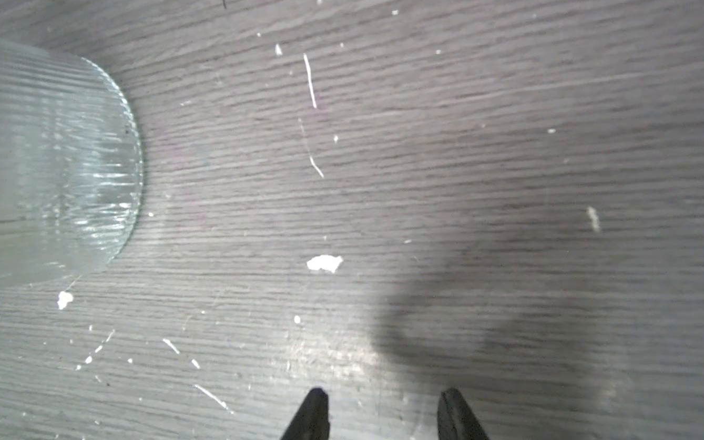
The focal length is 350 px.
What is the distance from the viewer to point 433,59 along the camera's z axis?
0.326ft

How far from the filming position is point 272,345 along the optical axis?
13.4cm

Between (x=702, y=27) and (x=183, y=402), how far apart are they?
20.3 cm

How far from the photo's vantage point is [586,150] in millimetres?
85

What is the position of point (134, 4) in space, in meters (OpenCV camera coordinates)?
(-0.084, -0.079, 0.144)

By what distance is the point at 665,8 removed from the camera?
0.07m

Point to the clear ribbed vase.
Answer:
(12,159)

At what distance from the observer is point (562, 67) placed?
85 millimetres

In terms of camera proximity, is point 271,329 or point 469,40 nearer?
point 469,40

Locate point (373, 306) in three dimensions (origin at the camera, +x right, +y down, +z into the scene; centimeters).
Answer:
(0.8, 2.6, 11.5)

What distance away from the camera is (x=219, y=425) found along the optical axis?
0.485 ft

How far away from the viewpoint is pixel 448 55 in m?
0.10

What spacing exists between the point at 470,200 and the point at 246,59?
3.50 inches

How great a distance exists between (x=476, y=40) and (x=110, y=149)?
5.30 inches

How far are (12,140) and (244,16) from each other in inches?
3.10

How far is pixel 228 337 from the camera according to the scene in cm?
14.2

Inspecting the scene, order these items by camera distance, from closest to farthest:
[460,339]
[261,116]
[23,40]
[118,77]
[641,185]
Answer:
[641,185] → [460,339] → [261,116] → [118,77] → [23,40]

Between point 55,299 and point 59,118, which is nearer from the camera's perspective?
point 59,118
